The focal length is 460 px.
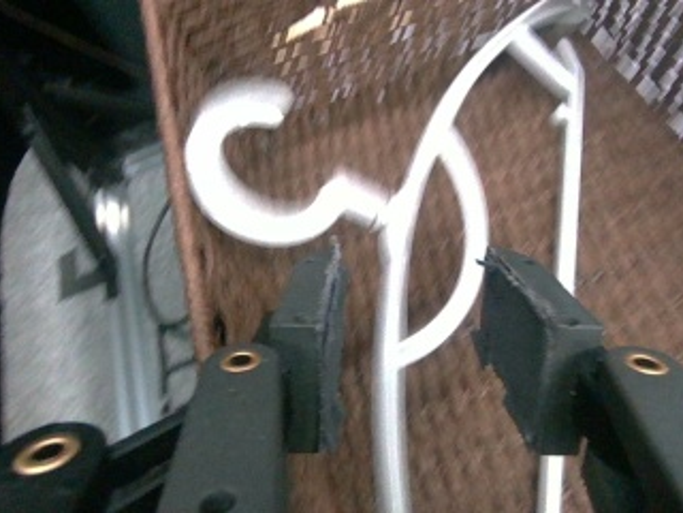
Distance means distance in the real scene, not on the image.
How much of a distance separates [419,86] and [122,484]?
303 millimetres

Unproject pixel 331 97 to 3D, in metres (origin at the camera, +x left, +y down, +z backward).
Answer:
(0.006, -0.109, -0.319)

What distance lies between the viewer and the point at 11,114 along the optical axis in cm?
100.0

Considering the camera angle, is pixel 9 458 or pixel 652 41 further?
pixel 652 41

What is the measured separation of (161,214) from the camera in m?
1.181

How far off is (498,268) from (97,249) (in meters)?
1.179

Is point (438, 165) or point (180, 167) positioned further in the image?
point (438, 165)

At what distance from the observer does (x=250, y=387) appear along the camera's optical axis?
6.6 centimetres

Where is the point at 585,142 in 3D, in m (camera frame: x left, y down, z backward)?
(-0.149, -0.069, -0.271)

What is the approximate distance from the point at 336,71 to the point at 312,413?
269mm

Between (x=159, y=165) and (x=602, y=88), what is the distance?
3.843ft

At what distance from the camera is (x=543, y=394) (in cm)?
7.5

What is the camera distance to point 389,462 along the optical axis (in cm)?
21.6

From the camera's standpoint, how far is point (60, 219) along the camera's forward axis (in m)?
1.221

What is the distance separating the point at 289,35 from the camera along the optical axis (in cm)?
27.6

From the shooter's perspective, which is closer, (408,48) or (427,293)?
(427,293)

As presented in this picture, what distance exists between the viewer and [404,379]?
9.20 inches

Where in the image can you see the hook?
(212,174)
